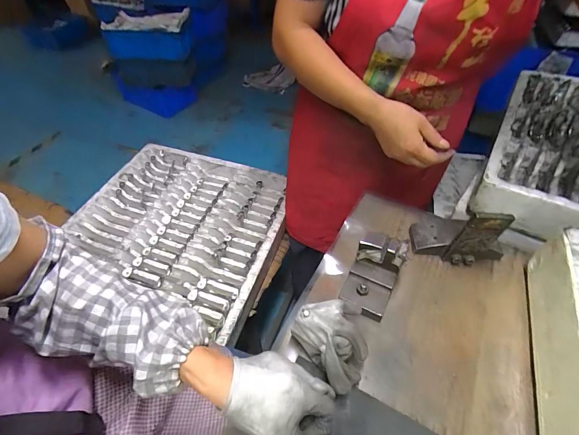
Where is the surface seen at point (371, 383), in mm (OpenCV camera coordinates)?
(98, 199, 369)

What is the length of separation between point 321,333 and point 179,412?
27.1 cm

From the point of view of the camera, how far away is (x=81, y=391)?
14.49 inches

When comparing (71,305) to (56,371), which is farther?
(56,371)

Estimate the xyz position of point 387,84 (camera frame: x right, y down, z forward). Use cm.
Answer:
(15.9, -21.7, 50.2)

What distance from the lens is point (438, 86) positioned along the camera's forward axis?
476 millimetres

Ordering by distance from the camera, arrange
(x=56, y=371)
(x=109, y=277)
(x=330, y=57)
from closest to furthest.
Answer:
(x=109, y=277) < (x=56, y=371) < (x=330, y=57)

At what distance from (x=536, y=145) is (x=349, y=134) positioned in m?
0.413

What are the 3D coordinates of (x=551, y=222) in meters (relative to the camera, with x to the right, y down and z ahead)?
(0.457, 0.009, 0.541)

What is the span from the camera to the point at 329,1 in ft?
1.611

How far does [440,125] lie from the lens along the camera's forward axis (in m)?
0.546

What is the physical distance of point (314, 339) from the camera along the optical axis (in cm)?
36.0

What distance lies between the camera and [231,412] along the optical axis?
0.934ft

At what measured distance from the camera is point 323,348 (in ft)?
1.162

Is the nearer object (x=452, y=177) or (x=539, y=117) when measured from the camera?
(x=539, y=117)

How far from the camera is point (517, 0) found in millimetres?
374

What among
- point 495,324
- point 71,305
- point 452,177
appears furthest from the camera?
point 452,177

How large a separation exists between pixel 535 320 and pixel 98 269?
0.540 m

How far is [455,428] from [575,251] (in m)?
0.265

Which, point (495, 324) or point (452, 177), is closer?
point (495, 324)

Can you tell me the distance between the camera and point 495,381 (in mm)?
373

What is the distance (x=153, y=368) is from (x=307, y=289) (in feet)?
0.750

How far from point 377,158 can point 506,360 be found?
370mm
